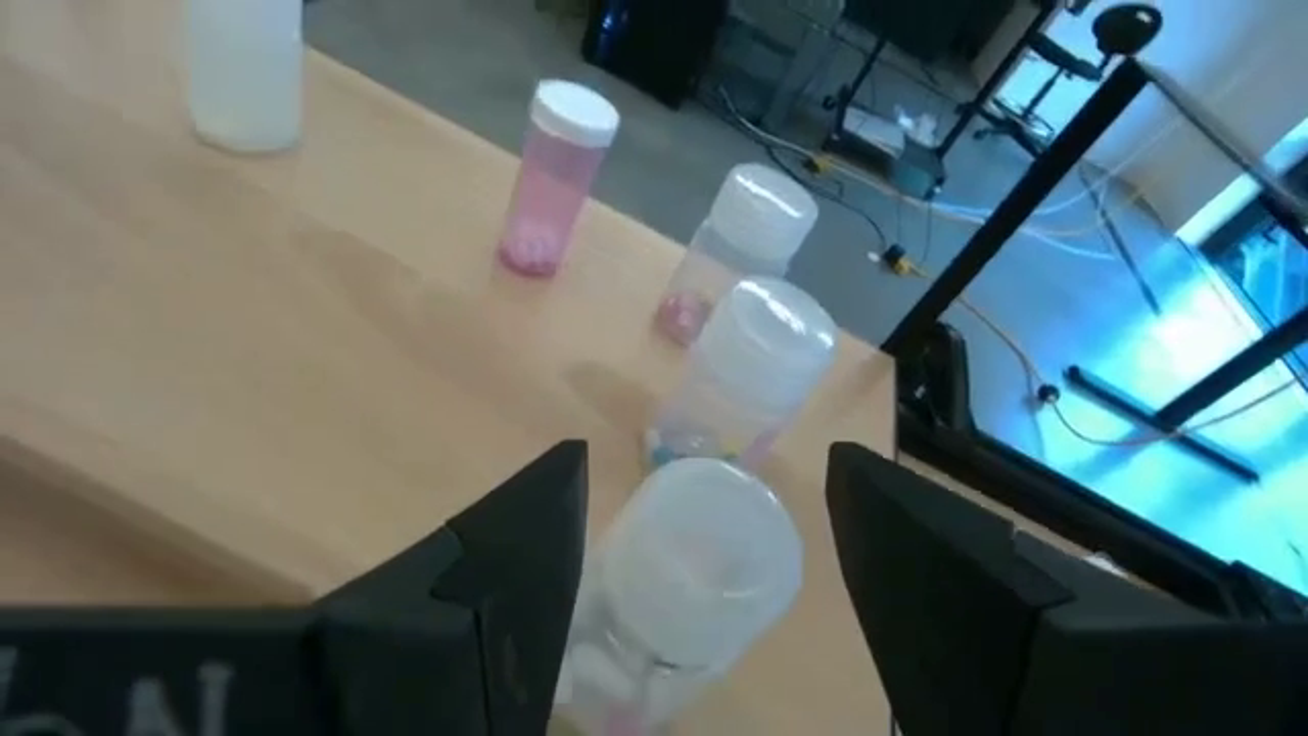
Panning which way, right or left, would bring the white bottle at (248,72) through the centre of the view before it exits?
Left
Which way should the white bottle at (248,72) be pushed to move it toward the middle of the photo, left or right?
Right
